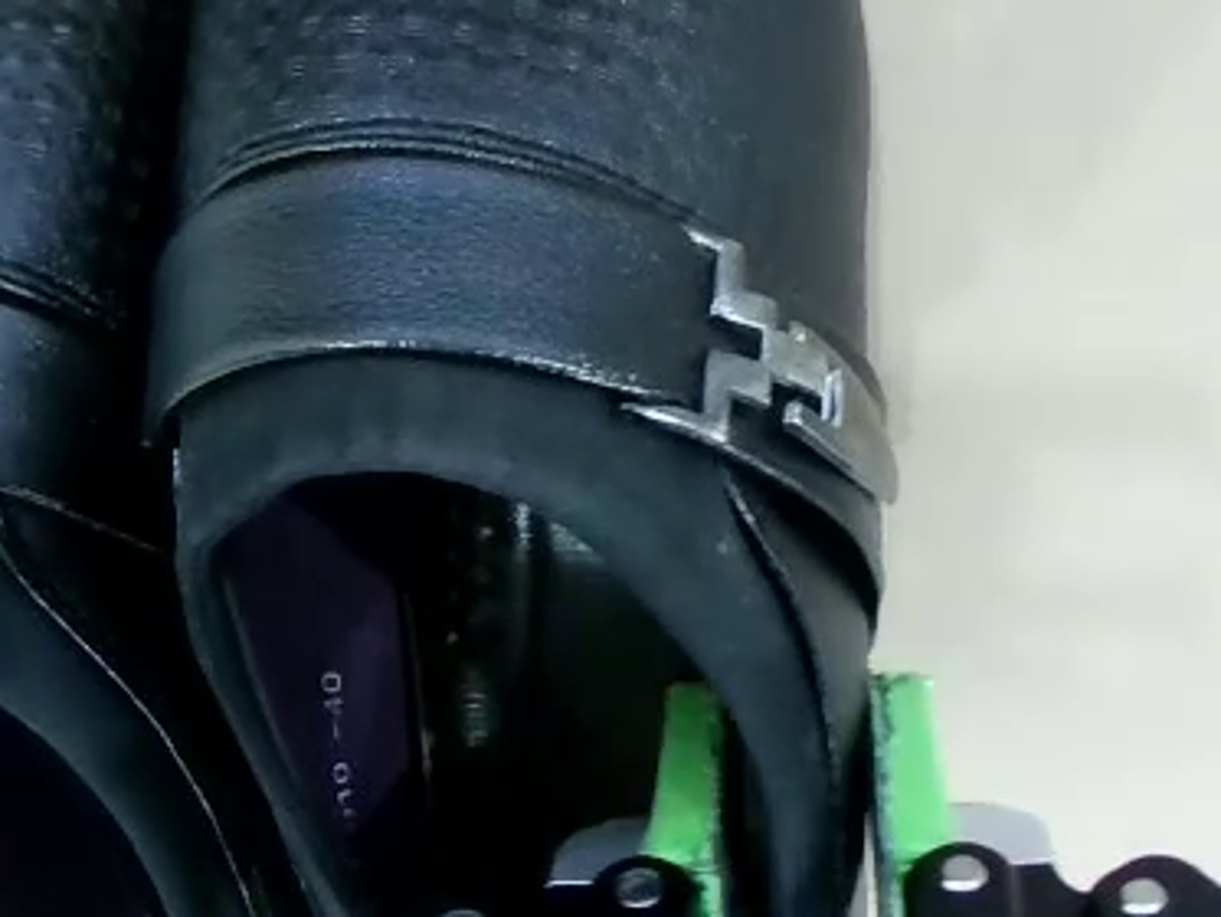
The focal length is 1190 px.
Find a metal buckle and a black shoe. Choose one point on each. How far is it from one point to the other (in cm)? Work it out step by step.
Metal buckle: pixel (829, 414), depth ≈ 12.5 cm
Black shoe: pixel (518, 407), depth ≈ 10.7 cm
Gap in the image plane ≈ 3.0 cm
Depth gap = 12.5 − 10.7 = 1.8 cm
Total distance = √(gap in the image plane² + depth gap²) = √(3.0² + 1.8²) = 3.5 cm
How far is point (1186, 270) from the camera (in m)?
0.168
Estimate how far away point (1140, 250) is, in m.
0.169
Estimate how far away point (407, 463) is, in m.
0.104
